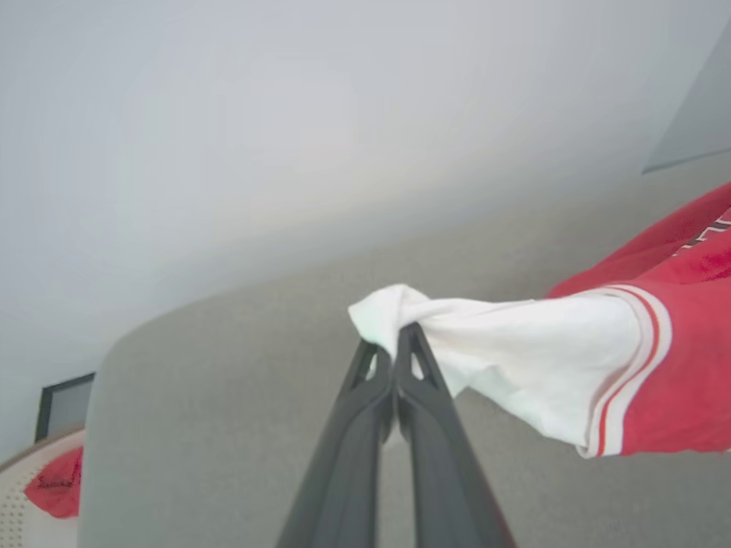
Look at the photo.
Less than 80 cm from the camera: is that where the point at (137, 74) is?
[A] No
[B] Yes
B
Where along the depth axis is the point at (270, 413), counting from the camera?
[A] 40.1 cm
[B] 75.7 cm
A
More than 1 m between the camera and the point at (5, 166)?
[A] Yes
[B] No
B
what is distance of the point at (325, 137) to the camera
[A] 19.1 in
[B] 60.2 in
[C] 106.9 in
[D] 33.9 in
A
